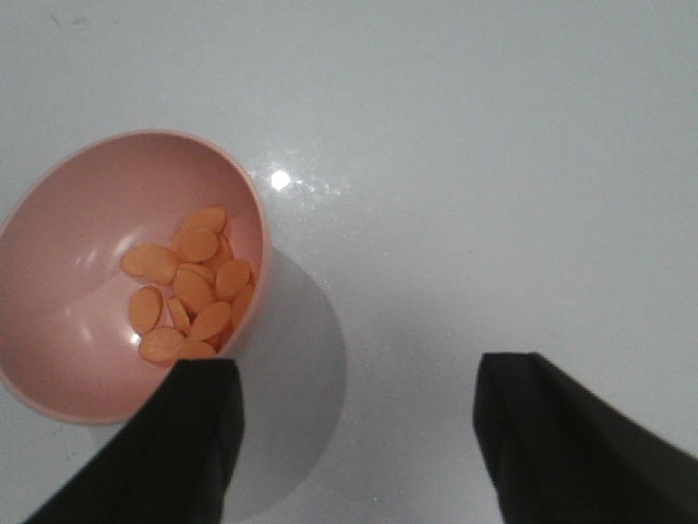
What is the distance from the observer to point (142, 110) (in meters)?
0.348

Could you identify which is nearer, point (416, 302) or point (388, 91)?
point (416, 302)

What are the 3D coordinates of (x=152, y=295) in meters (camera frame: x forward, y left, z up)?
(0.281, 0.101, -0.024)

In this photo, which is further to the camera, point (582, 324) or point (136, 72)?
point (136, 72)

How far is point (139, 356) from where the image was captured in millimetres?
270

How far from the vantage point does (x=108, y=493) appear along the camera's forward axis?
0.076m

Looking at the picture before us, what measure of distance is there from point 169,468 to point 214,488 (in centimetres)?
1.2

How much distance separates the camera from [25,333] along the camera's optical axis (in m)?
0.246

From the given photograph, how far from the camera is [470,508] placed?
0.780ft

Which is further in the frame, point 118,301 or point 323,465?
point 118,301

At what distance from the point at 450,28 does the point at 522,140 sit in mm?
91

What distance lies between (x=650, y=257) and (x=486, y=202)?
0.268 feet

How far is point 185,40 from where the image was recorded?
0.367m

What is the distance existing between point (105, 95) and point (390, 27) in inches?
7.59

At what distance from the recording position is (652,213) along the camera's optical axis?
0.889ft

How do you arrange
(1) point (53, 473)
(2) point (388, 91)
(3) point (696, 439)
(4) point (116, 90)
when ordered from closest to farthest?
(3) point (696, 439) → (1) point (53, 473) → (2) point (388, 91) → (4) point (116, 90)

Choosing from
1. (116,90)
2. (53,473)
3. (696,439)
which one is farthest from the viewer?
(116,90)

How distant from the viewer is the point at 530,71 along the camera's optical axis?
12.36 inches

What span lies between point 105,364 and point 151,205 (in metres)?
0.084

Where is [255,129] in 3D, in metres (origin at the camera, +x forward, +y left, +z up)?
(0.328, 0.055, 0.073)

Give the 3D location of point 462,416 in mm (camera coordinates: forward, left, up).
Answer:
(252, -55, -78)

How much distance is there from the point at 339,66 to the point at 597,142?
0.158 m

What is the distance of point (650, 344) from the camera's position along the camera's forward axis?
250 mm
